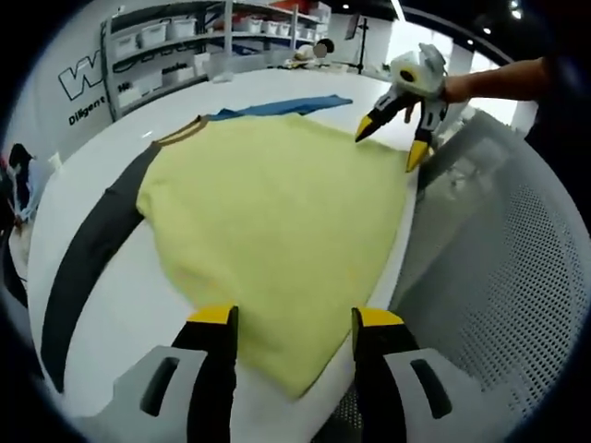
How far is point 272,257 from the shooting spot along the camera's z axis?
158 millimetres

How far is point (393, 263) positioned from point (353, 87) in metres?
0.932

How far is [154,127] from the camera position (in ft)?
1.212

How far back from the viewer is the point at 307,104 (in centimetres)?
42.4

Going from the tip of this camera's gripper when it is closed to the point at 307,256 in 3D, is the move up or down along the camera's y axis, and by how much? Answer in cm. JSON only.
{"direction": "up", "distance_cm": 2.1}

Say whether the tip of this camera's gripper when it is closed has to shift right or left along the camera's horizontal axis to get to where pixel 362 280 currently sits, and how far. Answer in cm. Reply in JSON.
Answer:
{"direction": "right", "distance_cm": 5.4}

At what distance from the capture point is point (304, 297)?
0.452ft

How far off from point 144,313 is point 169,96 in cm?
106.1

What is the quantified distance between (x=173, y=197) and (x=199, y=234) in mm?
70

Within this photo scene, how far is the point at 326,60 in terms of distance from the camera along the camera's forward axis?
5.101 ft

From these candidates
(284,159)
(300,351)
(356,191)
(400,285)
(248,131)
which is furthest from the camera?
(248,131)

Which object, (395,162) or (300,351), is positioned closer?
(300,351)

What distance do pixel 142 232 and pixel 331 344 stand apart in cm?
21.2

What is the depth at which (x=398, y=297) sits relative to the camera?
0.464ft

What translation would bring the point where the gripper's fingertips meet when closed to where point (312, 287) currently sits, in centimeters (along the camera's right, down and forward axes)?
(1.3, 0.0, 1.9)

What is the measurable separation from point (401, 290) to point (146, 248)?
24.3 cm

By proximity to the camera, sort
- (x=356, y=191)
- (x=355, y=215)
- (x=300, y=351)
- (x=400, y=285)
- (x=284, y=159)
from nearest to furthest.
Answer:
(x=300, y=351)
(x=400, y=285)
(x=355, y=215)
(x=356, y=191)
(x=284, y=159)

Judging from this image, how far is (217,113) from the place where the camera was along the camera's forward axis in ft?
1.310

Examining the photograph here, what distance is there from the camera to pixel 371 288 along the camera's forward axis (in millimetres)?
145

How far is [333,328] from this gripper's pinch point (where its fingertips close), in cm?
3.8

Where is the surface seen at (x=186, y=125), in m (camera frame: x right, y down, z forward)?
(-0.261, -0.221, 0.358)

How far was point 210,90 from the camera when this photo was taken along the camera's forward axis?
0.635 metres

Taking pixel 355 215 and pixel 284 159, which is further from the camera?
pixel 284 159

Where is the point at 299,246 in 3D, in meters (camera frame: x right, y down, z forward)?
(0.000, 0.022, 0.166)

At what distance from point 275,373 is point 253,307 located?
5.1cm

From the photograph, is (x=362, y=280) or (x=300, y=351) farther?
(x=362, y=280)

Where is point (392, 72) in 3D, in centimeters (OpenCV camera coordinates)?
(13.9, -22.2, 20.5)
